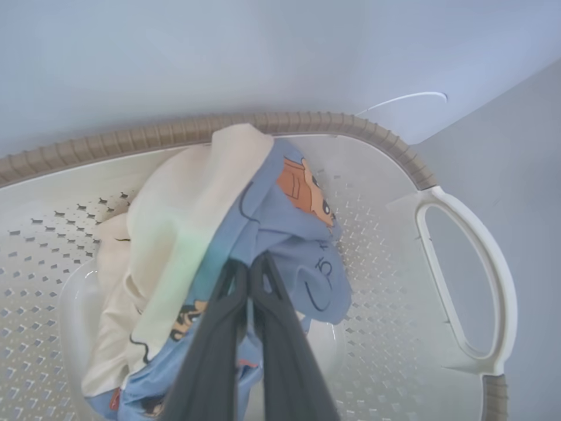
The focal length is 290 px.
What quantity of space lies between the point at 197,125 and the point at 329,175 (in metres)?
0.10

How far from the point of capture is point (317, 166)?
197 millimetres

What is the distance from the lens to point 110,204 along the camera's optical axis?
0.561 feet

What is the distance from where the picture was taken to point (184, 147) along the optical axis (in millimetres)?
146

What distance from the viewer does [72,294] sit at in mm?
221

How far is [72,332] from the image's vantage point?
21.8cm

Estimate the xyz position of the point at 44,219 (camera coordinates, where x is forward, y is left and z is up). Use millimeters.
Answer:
(154, 137, -6)

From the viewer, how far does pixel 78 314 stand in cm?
22.4

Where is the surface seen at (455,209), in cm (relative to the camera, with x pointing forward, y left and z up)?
(16.4, -9.6, 0.0)

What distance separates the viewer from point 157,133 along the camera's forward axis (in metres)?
0.14

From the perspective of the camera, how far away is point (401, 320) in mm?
208

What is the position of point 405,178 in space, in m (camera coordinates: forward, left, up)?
(0.176, -0.074, 0.019)

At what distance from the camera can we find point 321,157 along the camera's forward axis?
0.19 m

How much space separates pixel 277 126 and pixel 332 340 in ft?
0.68
